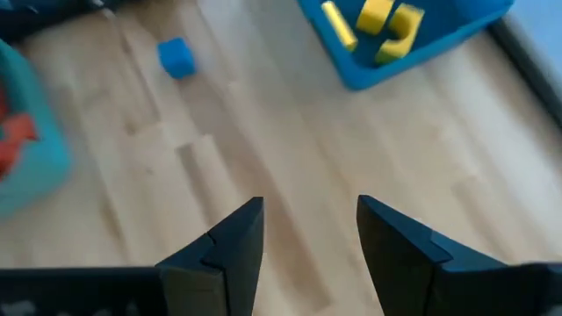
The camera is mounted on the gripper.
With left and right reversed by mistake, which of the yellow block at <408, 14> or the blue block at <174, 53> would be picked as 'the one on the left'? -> The yellow block.
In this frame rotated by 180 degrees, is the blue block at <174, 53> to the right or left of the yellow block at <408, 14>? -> Right.
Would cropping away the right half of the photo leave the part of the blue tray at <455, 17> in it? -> No.
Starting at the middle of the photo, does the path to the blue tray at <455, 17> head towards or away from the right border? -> Towards.
